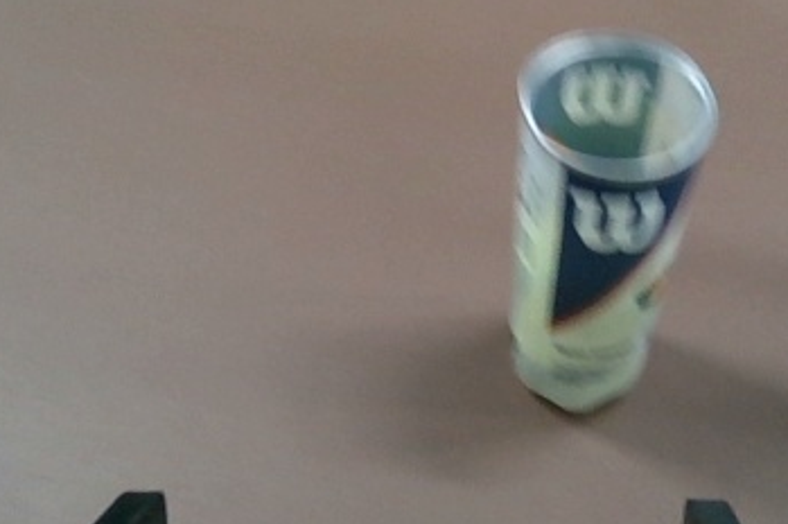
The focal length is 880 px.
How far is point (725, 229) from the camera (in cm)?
57.0
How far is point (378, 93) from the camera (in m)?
0.64
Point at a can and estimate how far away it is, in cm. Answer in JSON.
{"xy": [622, 116], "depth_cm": 38.8}
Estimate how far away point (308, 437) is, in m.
0.48
